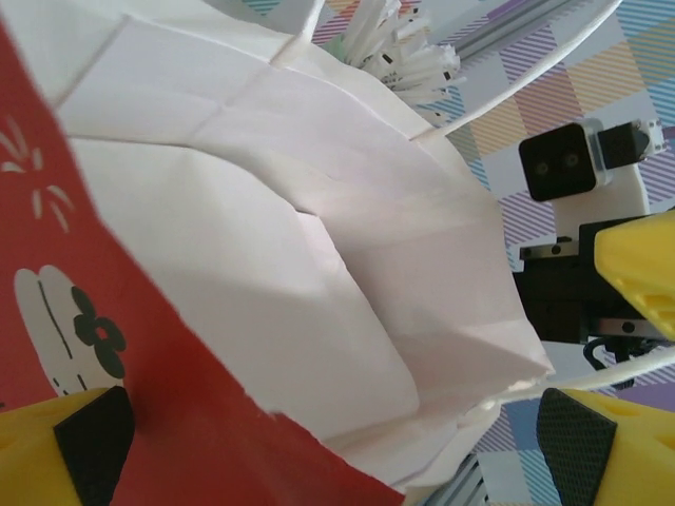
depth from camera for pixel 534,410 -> The depth is 71.6 centimetres.
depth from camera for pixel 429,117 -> The depth is 41.3 centimetres.
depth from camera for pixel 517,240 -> The depth is 74.2 centimetres.
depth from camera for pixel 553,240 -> The depth is 70.9 centimetres.
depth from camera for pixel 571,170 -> The depth is 23.8 centimetres.
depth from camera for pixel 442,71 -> The depth is 43.2 centimetres.
